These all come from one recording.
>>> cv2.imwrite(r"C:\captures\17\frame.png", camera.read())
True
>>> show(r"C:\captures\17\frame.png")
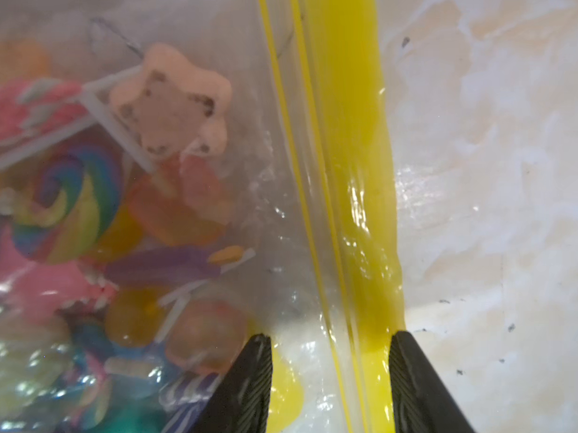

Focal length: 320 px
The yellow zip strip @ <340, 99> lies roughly 0.071 metres from the fingertips.
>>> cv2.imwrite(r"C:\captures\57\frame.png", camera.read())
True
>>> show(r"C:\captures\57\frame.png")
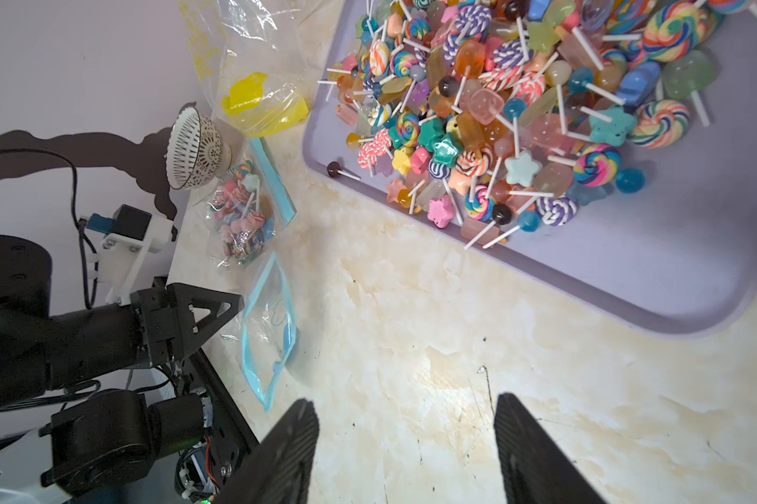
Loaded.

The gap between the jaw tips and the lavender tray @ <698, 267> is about 0.178 metres.
